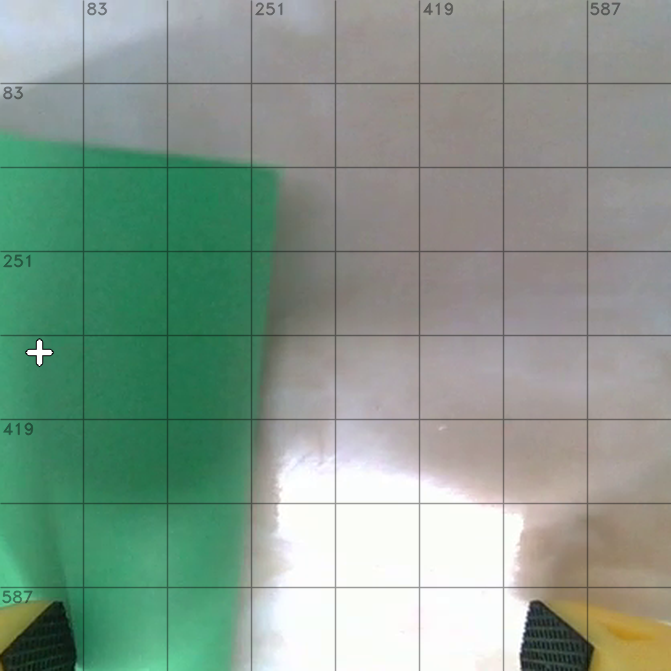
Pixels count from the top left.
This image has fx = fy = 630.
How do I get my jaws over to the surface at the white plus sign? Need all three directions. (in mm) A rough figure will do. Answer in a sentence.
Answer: Move the gripper 42 millimeters to the left, 34 millimeters up and 26 millimeters forward.
